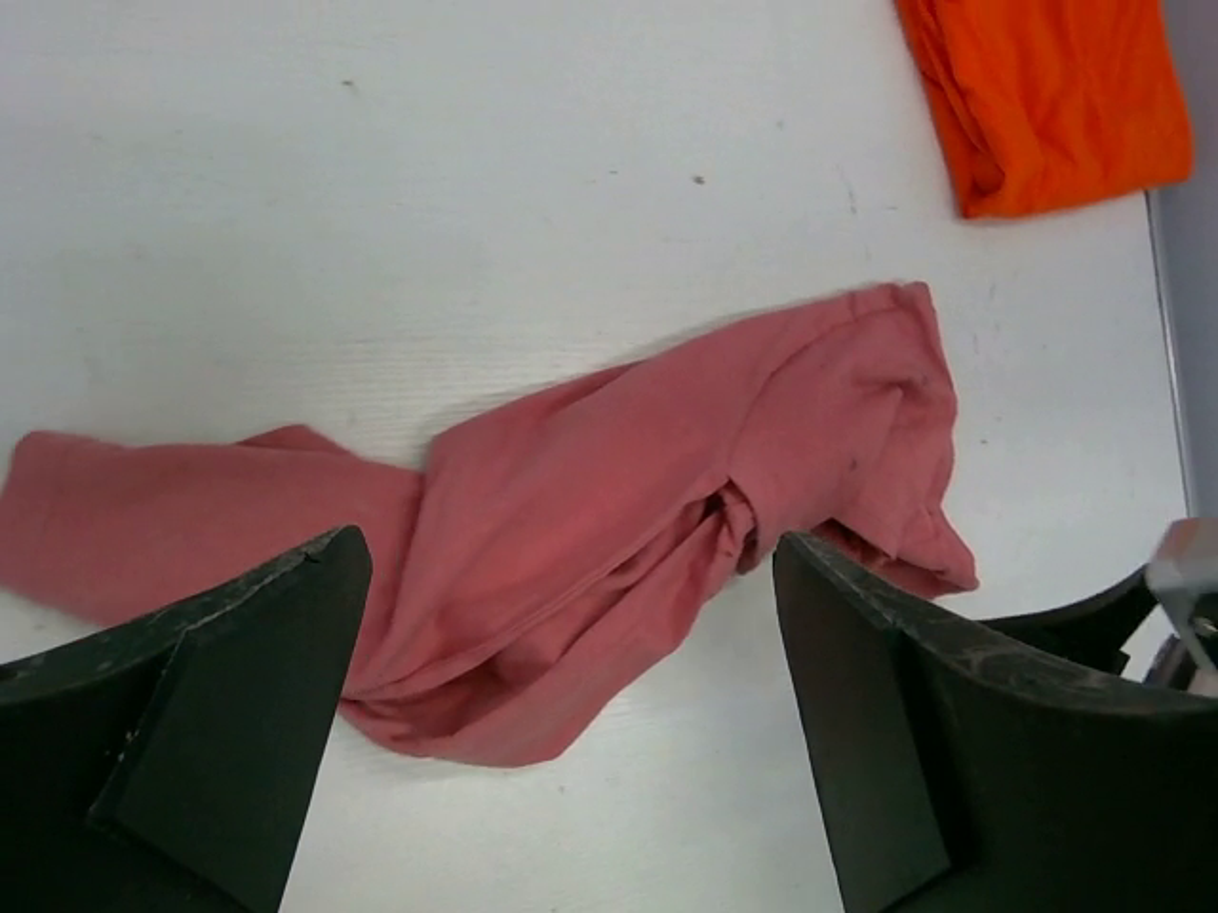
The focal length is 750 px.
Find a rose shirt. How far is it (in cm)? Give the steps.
Position in the image: (571, 552)
Edges: (466, 422), (526, 763)
Apparent size = √((526 - 466)² + (763 - 422)²) = 346 px
Actual size ≈ 17.2 cm
Distance = focal length · actual size / apparent size = 750 · 17.2 / 346 = 37.3 cm
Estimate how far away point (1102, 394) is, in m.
0.553
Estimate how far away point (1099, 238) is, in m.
0.560
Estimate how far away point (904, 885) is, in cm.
8.8
